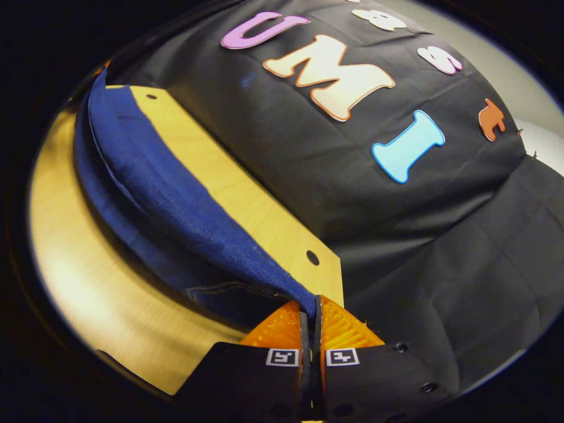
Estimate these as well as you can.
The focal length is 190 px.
- I want the one farther from the camera, the surface at column 232, row 127 or the surface at column 372, row 113. Reply in plain English.
- The surface at column 232, row 127, I'd say.
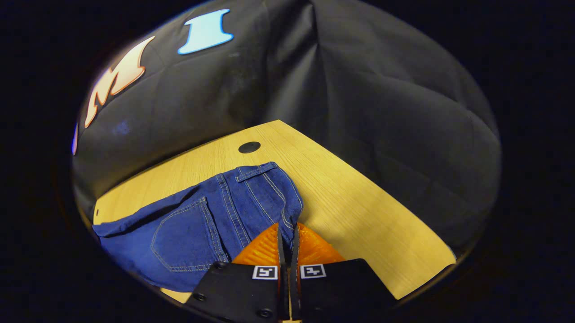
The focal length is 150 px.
- I want the one farther from the camera, the surface at column 340, row 74 or the surface at column 205, row 223. Reply in plain English.
- The surface at column 340, row 74, I'd say.
